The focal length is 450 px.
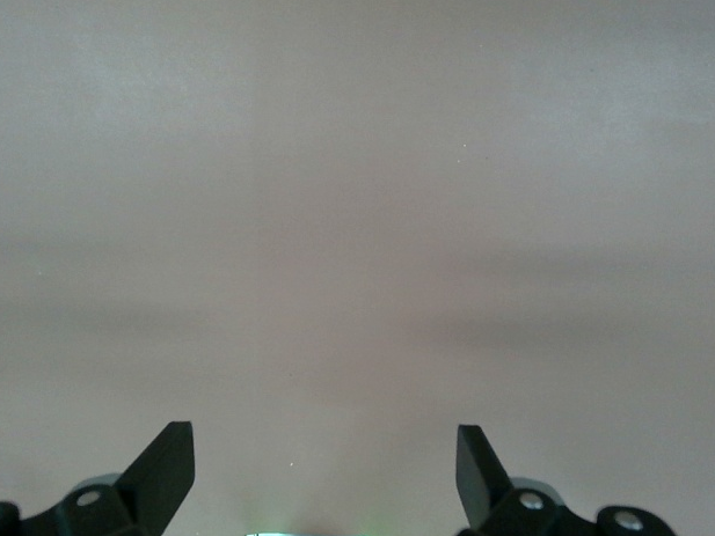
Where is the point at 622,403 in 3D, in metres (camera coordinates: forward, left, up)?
(0.604, -0.362, -0.185)

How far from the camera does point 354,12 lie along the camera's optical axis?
49.0 cm

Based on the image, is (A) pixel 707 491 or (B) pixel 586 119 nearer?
(B) pixel 586 119

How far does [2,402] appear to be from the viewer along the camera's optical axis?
1.975 feet

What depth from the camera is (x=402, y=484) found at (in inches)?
25.06

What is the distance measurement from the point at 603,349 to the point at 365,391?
1.046 feet

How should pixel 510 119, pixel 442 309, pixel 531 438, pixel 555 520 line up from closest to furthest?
pixel 555 520
pixel 510 119
pixel 442 309
pixel 531 438

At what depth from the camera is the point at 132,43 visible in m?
0.497

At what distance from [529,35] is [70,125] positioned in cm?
53.3

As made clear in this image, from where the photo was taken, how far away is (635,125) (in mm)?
520

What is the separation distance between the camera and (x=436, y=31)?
49.5 cm

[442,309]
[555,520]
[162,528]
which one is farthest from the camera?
[442,309]

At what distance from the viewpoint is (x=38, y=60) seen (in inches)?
19.73

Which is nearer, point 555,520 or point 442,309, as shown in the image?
point 555,520

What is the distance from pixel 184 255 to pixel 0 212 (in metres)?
0.226

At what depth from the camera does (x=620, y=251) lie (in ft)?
1.821

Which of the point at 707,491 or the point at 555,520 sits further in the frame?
the point at 707,491

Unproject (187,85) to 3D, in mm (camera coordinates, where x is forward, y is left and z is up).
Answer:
(508, 193, 208)

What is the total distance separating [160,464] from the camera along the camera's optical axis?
124mm

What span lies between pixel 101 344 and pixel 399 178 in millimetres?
439

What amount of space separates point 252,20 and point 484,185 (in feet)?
1.060

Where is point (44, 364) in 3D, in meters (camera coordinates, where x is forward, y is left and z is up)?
(0.589, 0.415, -0.128)

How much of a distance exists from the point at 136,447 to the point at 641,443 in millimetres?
707
